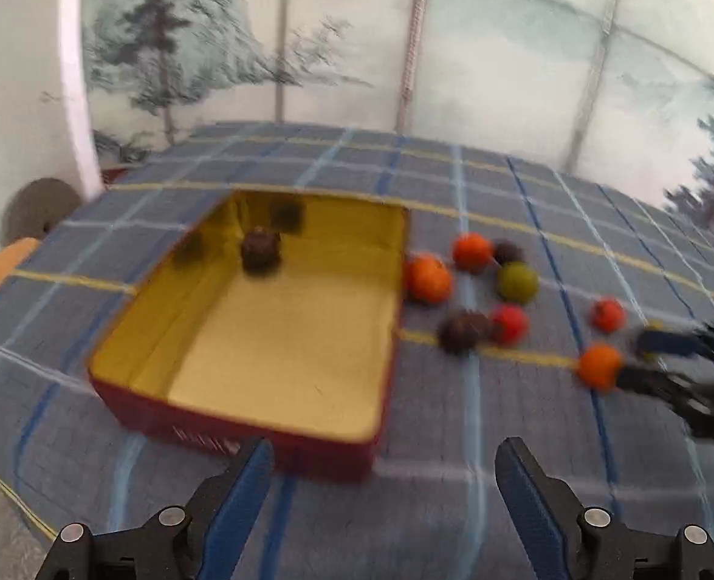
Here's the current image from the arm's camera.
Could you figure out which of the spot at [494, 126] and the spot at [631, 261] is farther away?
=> spot at [494, 126]
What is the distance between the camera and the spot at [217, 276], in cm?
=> 31.7
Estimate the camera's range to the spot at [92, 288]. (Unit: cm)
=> 30.4
